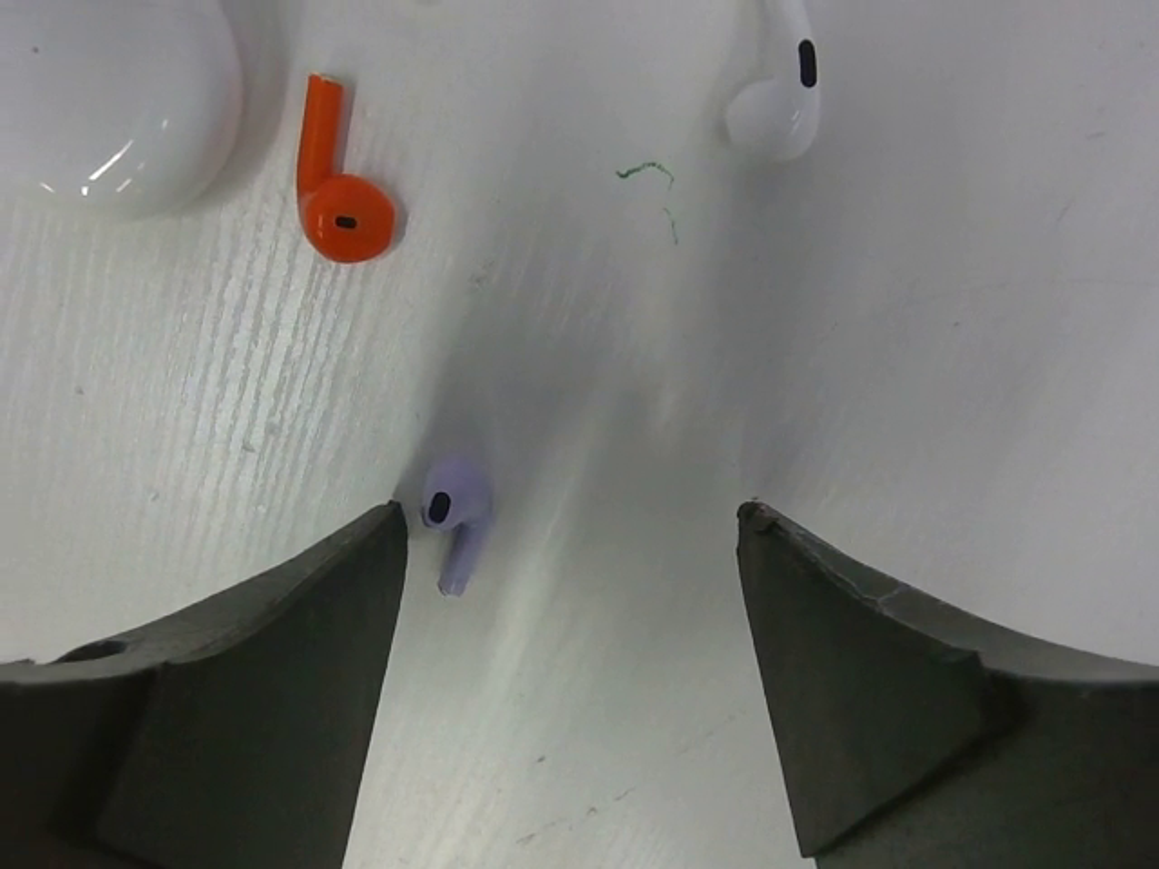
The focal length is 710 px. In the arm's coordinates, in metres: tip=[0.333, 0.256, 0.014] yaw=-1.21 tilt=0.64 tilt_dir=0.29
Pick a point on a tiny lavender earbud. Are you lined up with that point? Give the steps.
Tiny lavender earbud: pixel (457, 493)
Going straight down, the gripper lands at: (569, 509)
Offset right in the image ≈ -0.024 m
Offset up in the image ≈ 0.005 m
Image right, in the arm's axes = (cos(yaw), sin(yaw)) = (cos(-1.21), sin(-1.21)) = (0.353, -0.936)
Image up, in the arm's axes = (-sin(yaw), cos(yaw)) = (0.936, 0.353)
Move = offset right · image right + offset up · image up = -0.024 · (0.353, -0.936) + 0.005 · (0.936, 0.353) = (-0.004, 0.024) m
New position = tip + move = (0.333, 0.256) + (-0.004, 0.024) = (0.329, 0.280) m
Length of the move = √((-0.004)² + 0.024²) = 0.024 m
Lined up (within 0.02 m)? 0.024 ≥ 0.02, so no
